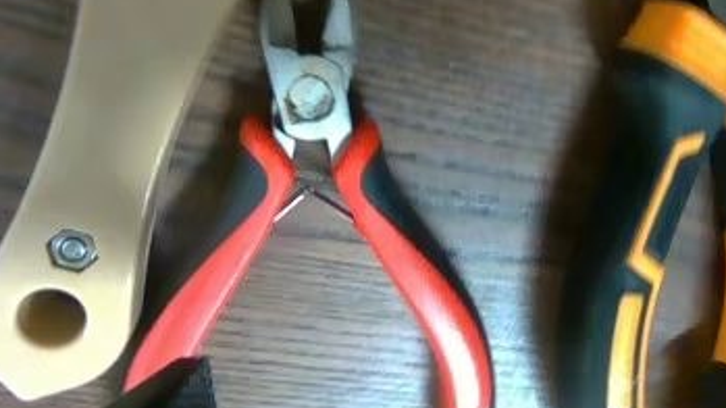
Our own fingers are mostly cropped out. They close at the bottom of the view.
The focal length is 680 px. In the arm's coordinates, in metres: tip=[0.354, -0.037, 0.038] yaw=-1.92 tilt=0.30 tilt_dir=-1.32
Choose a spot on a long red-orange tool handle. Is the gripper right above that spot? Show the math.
Long red-orange tool handle: pixel (410, 252)
Where the gripper would land: (396, 280)
Offset right in the image ~ 0.003 m
Offset up in the image ~ 0.006 m
Image right, in the arm's axes = (cos(yaw), sin(yaw)) = (cos(-1.92), sin(-1.92)) = (-0.342, -0.940)
Image up, in the arm's axes = (-sin(yaw), cos(yaw)) = (0.940, -0.342)
Move = offset right * image right + offset up * image up = 0.003 * (-0.342, -0.940) + 0.006 * (0.940, -0.342) = (0.005, -0.005) m
New position = tip + move = (0.354, -0.037) + (0.005, -0.005) = (0.359, -0.042) m
Distance to move = sqrt(0.005**2 + (-0.005)**2) = 0.007 m
Lined up (within 0.02 m)? 0.007 < 0.02, so yes
